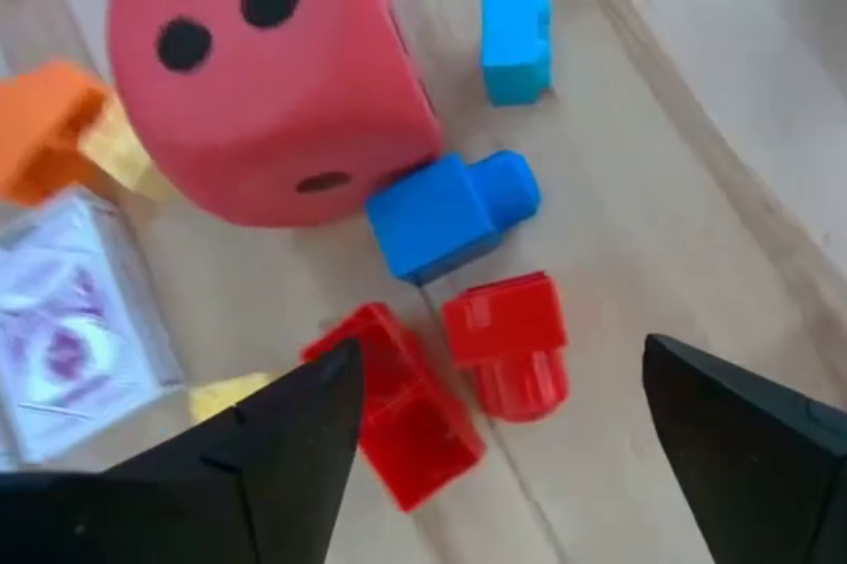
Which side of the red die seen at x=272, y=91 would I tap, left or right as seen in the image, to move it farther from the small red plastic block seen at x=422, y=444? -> Right
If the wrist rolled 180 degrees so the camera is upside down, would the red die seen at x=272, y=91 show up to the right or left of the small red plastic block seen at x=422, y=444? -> Right
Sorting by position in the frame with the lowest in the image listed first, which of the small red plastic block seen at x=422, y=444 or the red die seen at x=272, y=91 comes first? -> The small red plastic block
